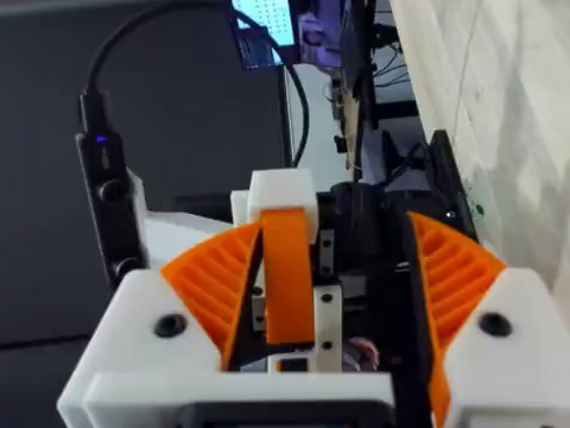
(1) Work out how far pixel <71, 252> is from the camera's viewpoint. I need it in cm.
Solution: 251.9
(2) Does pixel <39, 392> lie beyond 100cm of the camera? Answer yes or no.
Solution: Yes.
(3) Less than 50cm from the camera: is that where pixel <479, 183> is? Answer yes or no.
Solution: Yes.
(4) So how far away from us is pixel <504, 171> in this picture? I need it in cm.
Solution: 32.3
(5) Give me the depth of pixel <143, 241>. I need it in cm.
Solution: 34.4
